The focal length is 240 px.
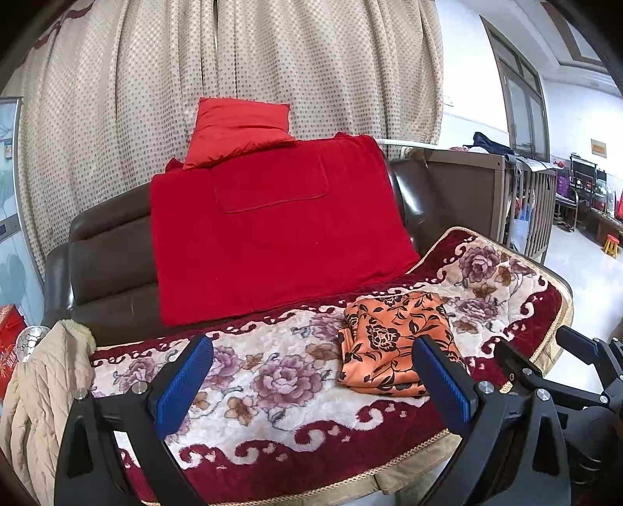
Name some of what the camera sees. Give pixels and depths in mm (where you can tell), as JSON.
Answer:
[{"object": "red pillow", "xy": [241, 128], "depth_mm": 766}, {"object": "floral sofa cover", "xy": [253, 385], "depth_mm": 401}, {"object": "red blanket", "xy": [272, 234], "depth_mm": 727}, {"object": "beige quilted coat", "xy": [43, 392]}]

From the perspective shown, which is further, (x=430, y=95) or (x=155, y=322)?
(x=430, y=95)

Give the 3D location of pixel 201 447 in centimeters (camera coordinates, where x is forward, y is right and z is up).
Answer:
(28.4, -18.1, -30.4)

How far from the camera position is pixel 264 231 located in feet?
2.38

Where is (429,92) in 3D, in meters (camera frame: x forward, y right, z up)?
(1.038, 0.757, 1.096)

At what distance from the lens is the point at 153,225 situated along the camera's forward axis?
2.178 feet

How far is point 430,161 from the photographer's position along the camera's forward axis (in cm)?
98.2

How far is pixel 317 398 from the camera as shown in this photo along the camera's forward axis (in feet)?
1.20

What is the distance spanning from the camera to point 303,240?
0.74 metres

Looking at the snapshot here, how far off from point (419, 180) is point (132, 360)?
4.245 feet

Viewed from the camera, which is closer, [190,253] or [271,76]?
[190,253]

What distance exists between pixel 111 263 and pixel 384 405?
2.964ft

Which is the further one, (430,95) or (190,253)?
(430,95)

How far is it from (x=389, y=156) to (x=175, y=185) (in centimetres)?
104.6

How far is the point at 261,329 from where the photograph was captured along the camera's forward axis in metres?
0.54

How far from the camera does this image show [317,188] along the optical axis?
765mm

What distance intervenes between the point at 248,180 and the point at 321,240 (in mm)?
313

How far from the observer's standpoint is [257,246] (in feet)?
2.35
